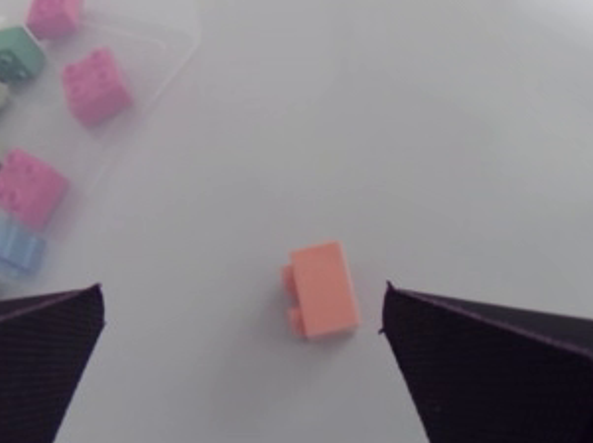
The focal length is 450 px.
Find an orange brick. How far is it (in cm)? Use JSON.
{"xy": [320, 290], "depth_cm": 14.9}
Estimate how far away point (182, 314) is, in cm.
18.5
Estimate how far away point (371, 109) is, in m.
0.208
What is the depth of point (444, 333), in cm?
7.5
